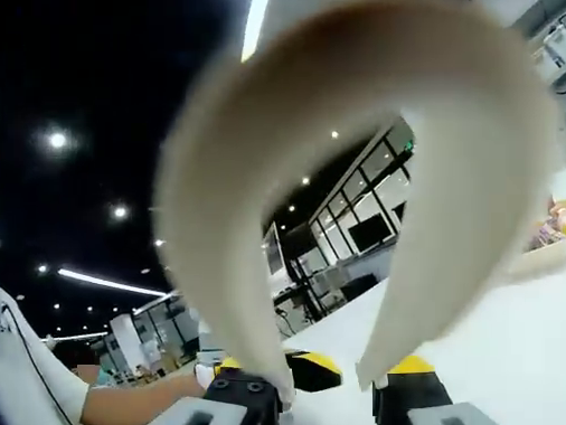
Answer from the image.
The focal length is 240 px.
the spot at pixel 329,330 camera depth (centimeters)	51
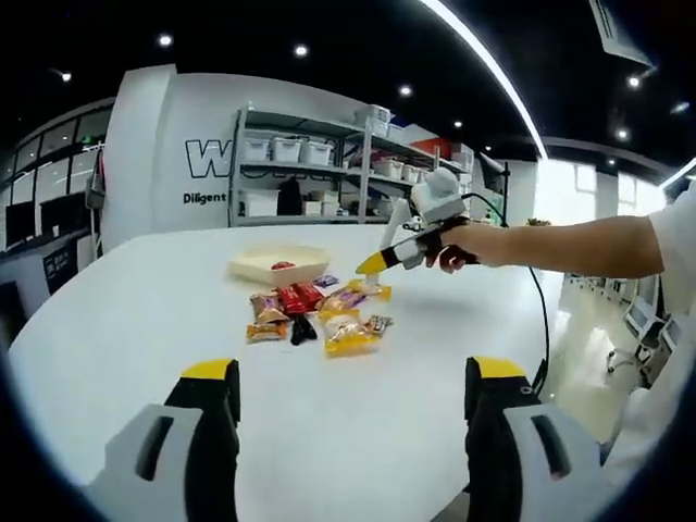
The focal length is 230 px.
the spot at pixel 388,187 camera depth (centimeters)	332
